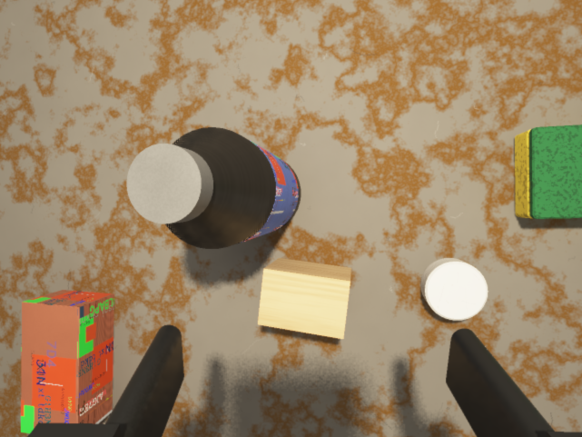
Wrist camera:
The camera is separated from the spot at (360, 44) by 297 millimeters.
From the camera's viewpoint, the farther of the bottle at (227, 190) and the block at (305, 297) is the block.
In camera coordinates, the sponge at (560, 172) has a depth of 252 millimeters.
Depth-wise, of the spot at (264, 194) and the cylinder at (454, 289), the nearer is the spot at (264, 194).
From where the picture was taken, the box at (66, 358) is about 294 millimeters away.
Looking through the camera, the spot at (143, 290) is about 331 millimeters away.
